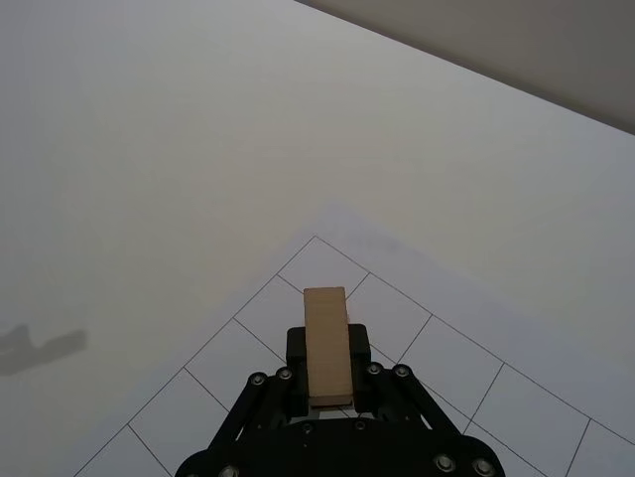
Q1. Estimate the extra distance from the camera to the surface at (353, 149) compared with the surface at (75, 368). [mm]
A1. 71 millimeters

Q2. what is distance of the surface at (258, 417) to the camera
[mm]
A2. 130 millimeters

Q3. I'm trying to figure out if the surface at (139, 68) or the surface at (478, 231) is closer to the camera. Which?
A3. the surface at (478, 231)

